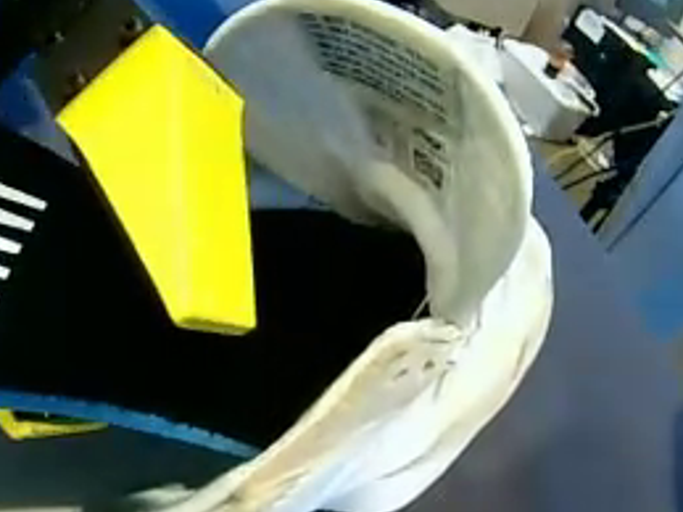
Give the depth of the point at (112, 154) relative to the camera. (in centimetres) The depth is 6.9 centimetres.
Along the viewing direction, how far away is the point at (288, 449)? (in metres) Close to 0.101 metres.
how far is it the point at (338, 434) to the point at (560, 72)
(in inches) The distance is about 94.5 inches.
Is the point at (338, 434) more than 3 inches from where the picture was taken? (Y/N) Y
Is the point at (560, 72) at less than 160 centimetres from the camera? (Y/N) N
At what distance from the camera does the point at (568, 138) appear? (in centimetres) 227.6 centimetres.
